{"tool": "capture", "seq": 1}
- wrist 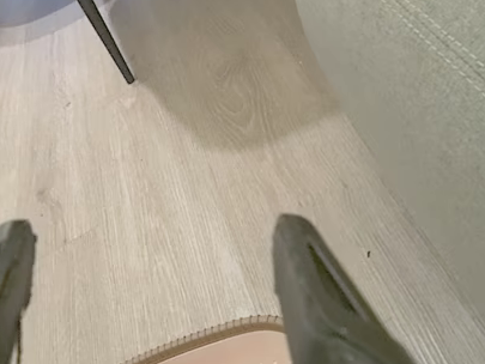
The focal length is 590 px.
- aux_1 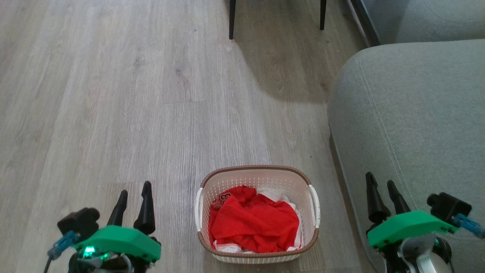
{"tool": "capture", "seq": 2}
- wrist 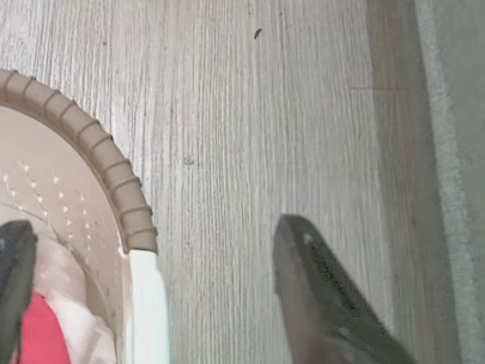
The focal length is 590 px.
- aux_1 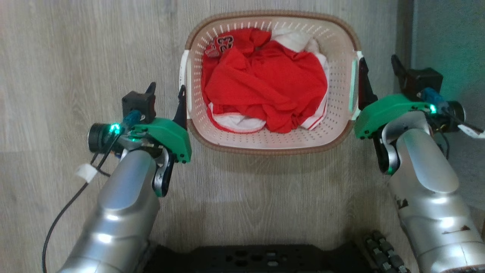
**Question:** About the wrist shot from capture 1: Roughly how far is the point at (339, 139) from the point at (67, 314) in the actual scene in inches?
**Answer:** About 17 in.

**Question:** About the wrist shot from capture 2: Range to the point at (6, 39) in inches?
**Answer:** Depth: 14 in.

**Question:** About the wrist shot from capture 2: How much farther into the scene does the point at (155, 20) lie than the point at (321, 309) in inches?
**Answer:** My estimate is 11 in.

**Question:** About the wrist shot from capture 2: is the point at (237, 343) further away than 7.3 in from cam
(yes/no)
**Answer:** yes

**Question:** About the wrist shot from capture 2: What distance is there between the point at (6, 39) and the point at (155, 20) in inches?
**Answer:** Just about 4 in.

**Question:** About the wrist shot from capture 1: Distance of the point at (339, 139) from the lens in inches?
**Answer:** The depth is 30 in.

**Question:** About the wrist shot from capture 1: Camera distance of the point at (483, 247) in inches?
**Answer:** I'd say 13 in.

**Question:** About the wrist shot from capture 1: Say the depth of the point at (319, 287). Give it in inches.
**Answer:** Approximately 4 in.

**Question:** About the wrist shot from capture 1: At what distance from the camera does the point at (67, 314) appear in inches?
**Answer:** Close to 32 in.

